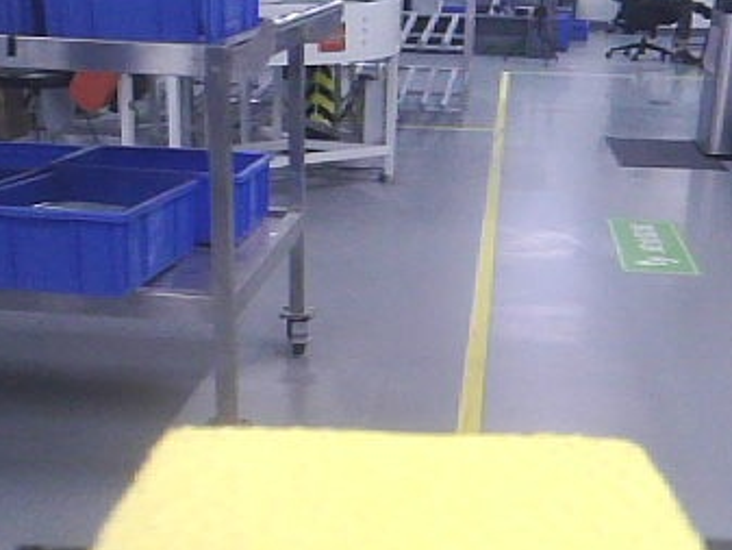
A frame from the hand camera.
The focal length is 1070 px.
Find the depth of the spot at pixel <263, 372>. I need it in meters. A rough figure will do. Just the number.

2.67

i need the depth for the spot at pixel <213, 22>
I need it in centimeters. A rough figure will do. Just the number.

199

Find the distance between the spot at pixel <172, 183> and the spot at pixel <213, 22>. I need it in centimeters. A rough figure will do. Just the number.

57

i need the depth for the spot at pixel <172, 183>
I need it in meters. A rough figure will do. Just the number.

2.48

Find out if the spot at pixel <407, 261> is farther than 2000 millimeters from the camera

yep

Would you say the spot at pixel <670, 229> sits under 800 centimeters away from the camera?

yep

